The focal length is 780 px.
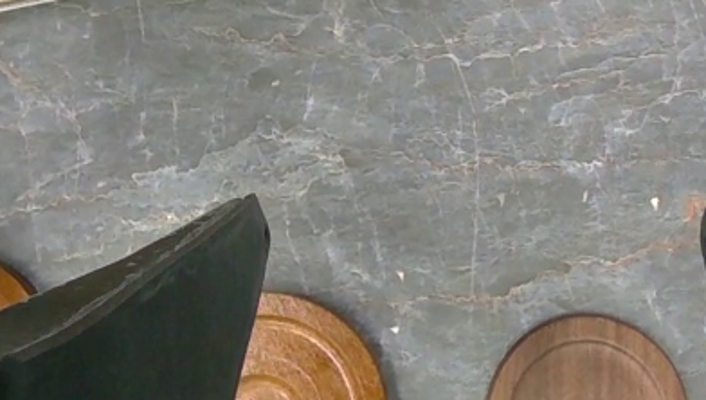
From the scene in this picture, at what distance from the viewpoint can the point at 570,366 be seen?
1.111ft

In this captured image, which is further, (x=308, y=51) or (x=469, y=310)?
(x=308, y=51)

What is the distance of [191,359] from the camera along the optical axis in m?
0.120

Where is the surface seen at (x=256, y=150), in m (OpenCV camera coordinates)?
(-0.043, -0.024, 0.376)

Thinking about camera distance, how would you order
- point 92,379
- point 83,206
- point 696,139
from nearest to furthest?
point 92,379 → point 696,139 → point 83,206

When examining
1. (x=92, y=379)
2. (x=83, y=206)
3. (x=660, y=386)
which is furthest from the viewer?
(x=83, y=206)

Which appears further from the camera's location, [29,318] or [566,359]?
[566,359]

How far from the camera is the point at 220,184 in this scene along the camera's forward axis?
375 millimetres

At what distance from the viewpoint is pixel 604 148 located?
0.357 m

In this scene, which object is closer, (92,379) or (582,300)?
(92,379)

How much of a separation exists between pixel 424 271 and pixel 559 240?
64mm

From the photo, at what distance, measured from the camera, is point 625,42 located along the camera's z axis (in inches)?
14.31

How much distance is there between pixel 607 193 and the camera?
0.354 m

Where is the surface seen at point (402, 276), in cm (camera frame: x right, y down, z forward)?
(2.4, 3.4, 35.9)

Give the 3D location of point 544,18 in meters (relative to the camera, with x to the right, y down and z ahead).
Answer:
(0.095, -0.089, 0.370)

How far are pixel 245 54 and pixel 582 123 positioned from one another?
0.165 metres

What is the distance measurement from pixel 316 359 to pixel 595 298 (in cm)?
12.6

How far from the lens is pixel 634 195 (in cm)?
35.2

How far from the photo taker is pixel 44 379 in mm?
84

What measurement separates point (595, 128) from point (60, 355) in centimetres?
31.2

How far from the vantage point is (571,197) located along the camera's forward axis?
0.355 m

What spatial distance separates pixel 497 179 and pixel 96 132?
0.188 metres

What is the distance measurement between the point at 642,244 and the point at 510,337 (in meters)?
0.075
